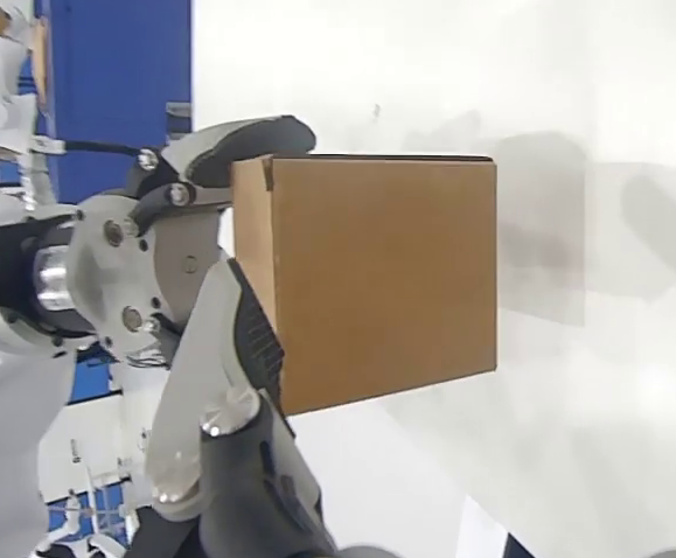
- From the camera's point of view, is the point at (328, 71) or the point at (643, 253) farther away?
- The point at (328, 71)
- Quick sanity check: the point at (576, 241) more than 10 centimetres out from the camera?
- Yes
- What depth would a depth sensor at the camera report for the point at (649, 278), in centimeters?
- ~20.2 centimetres
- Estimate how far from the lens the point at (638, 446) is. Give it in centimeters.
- ~21.8 centimetres
